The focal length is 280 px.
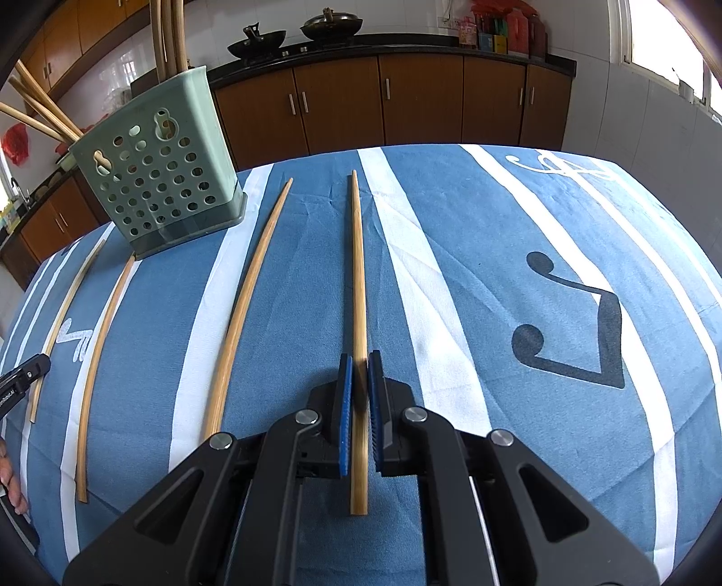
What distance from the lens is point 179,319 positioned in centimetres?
16.1

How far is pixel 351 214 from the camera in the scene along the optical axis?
0.693 feet

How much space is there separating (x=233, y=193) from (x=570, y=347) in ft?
0.901

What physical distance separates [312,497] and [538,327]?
14.2cm

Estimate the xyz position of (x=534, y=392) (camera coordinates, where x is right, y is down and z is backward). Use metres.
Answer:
(0.084, 0.048, -0.110)

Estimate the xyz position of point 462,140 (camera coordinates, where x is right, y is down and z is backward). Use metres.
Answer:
(0.534, -0.804, -1.238)

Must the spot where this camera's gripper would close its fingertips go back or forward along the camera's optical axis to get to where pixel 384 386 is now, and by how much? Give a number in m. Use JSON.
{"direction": "back", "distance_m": 0.035}

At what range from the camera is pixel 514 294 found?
0.490 feet

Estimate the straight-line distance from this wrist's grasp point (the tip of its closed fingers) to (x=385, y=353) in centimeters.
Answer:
1.4

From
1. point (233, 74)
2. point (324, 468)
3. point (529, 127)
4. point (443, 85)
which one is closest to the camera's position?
point (324, 468)

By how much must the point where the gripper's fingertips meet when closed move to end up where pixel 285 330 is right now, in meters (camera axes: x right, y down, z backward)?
(-0.042, -0.016, -0.020)

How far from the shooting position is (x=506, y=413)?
4.19 inches

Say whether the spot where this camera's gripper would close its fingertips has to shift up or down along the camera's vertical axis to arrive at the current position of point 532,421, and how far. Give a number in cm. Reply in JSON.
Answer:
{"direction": "down", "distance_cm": 2.3}

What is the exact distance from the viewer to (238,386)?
128 mm

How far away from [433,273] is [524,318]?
0.200 ft

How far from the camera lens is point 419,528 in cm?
8.0

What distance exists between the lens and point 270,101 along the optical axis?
990 mm

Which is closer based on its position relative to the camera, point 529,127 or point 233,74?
point 233,74

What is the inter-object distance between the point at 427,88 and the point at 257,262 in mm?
1311

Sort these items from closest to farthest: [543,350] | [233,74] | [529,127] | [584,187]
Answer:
[543,350] → [584,187] → [233,74] → [529,127]

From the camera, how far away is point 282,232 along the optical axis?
208 millimetres

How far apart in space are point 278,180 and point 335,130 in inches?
43.41

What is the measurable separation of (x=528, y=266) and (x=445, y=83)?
4.296 feet

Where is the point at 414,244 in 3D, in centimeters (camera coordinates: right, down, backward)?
(3.6, -3.3, -18.4)

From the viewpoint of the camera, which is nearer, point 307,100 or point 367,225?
point 367,225

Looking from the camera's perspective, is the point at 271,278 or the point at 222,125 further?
the point at 222,125

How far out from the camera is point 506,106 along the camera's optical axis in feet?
3.504
